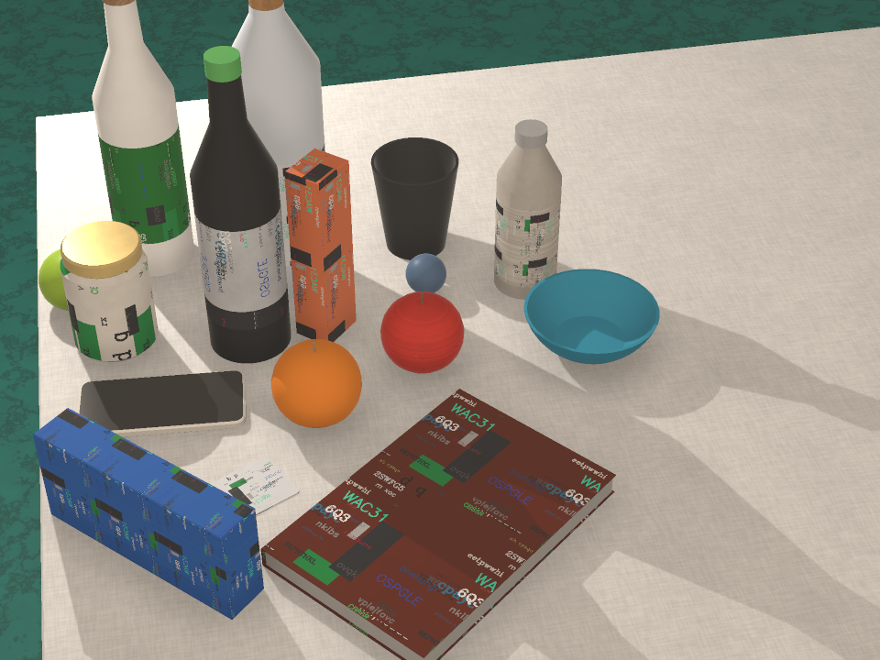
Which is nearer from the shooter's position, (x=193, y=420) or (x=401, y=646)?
(x=401, y=646)

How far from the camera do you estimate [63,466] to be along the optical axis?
3.977 feet

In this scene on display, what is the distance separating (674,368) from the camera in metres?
1.415

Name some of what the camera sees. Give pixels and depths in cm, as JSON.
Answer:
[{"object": "bowl", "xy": [591, 314], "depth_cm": 146.7}, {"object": "cup", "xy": [415, 205], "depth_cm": 148.9}]

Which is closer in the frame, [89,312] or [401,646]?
[401,646]

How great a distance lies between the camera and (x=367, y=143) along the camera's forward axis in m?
1.710

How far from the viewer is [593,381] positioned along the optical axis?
4.595 ft

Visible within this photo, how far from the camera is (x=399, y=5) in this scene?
3.427 meters

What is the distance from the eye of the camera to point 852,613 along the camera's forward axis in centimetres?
119.1

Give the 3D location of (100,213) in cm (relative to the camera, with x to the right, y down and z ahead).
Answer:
(-35.5, -12.2, 160.7)

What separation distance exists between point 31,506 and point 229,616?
1140 mm

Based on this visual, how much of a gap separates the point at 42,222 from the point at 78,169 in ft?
0.332

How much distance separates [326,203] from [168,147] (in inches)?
7.69

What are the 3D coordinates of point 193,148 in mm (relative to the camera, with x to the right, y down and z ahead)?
(-273, -202, 1704)

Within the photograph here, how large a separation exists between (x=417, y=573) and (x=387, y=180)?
1.436 feet

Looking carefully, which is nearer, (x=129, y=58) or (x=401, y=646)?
(x=401, y=646)

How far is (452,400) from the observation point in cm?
135.1

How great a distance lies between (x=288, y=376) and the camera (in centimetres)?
131.3
